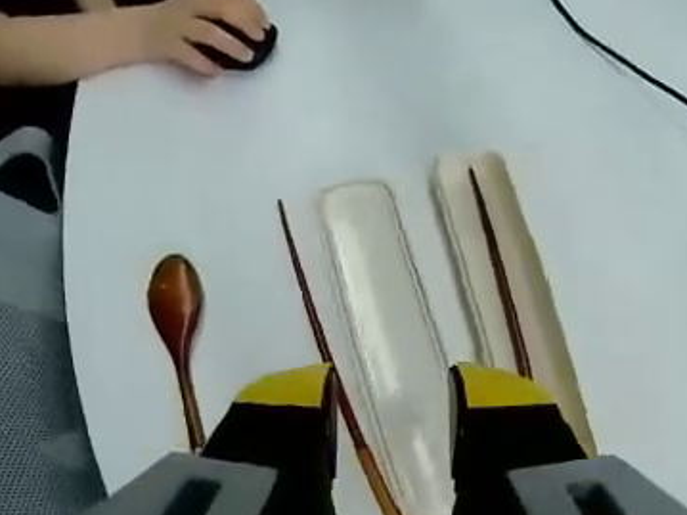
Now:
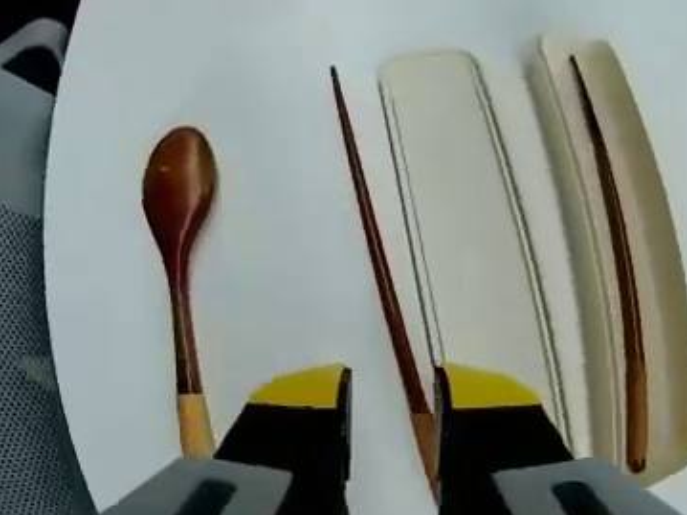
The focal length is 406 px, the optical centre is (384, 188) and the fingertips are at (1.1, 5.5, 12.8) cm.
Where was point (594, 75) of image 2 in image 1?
[488, 183]
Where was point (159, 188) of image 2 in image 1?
[161, 301]
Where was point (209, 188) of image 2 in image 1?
[198, 302]
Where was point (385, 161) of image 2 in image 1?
[323, 276]
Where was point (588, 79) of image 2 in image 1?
[483, 187]
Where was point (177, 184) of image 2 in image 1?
[174, 298]
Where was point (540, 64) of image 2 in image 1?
[442, 182]
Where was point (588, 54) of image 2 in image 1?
[484, 164]
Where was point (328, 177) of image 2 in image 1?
[282, 290]
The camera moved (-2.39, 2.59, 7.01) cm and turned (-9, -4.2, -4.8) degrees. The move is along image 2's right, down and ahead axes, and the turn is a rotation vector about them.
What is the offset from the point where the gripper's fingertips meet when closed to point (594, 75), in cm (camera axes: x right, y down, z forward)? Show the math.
Match in image 1: (488, 183)
Lens distortion: too large to triangulate
Depth by eye ≈ 20.2 cm
Right of the camera ≈ 11.9 cm
Down from the camera ≈ -6.4 cm
Offset = (right, down, depth) − fingertips = (11.9, -6.4, 20.2) − (1.1, 5.5, 12.8) = (10.8, -11.9, 7.4) cm
Between the fingers? no
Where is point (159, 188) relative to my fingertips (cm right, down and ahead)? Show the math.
Match in image 1: (161, 301)
Lens distortion: too large to triangulate
Depth by eye ≈ 17.2 cm
Right of the camera ≈ -10.7 cm
Down from the camera ≈ 0.0 cm
Offset = (right, down, depth) − fingertips = (-10.7, 0.0, 17.2) − (1.1, 5.5, 12.8) = (-11.8, -5.5, 4.4) cm
Between the fingers? no
